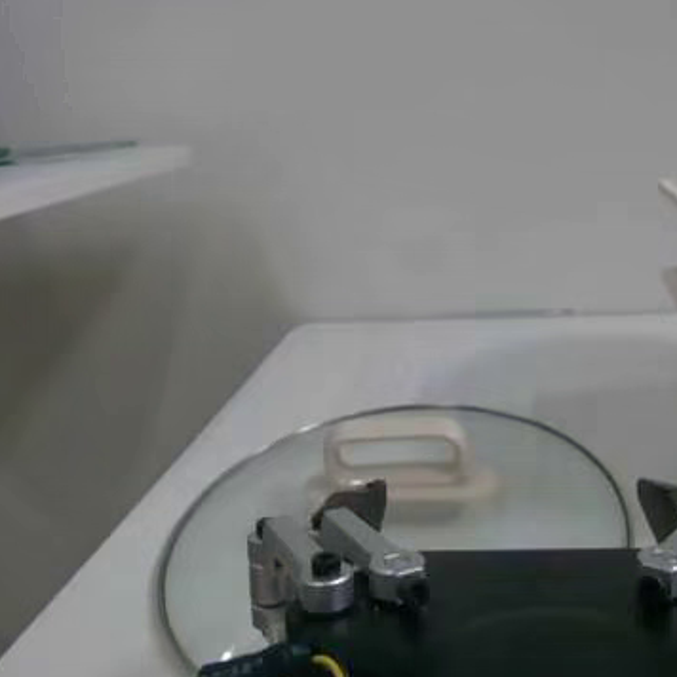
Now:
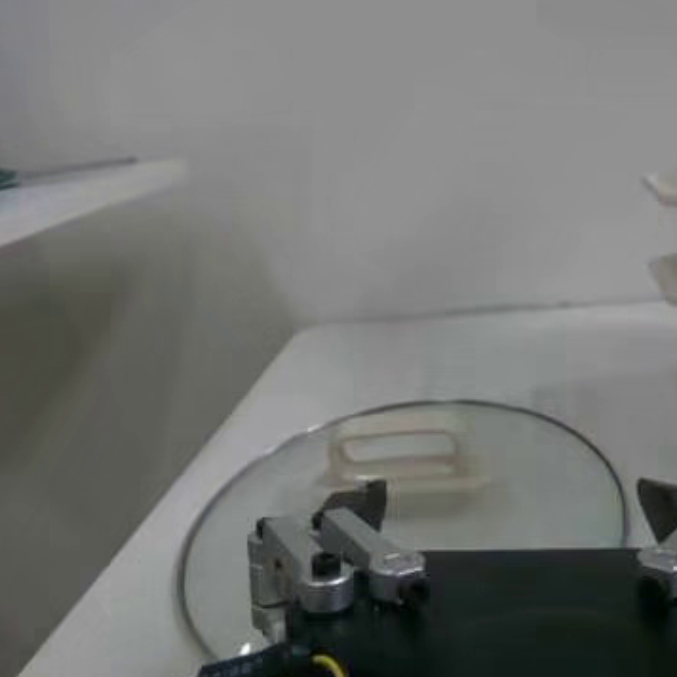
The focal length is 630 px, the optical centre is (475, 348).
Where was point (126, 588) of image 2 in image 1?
[102, 588]
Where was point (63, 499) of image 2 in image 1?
[44, 489]
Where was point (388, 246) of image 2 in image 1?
[391, 245]
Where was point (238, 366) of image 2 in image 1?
[231, 361]
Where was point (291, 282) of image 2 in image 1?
[290, 278]
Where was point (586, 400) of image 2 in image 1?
[588, 411]
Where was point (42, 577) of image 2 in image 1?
[19, 568]
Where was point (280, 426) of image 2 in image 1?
[272, 425]
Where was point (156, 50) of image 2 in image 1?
[164, 34]
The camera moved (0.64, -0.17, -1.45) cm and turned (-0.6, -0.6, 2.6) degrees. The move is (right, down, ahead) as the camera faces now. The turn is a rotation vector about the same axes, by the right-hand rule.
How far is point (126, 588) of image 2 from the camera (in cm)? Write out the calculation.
Same point in image 1: (102, 588)
Lens distortion: small
With the camera's turn undone = (102, 588) rotated by (0.6, 0.6, -2.6) degrees = (123, 595)
Parallax in y = 595 - 588 = 7 px, too small to triangulate
Depth ~ 35.9 cm
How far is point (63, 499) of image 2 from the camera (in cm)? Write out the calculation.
Same point in image 1: (44, 489)
Lens distortion: small
With the camera's turn undone = (44, 489) rotated by (0.6, 0.6, -2.6) degrees = (61, 500)
Parallax in x = 61 - 63 = -2 px, too small to triangulate
Depth ~ 86.2 cm
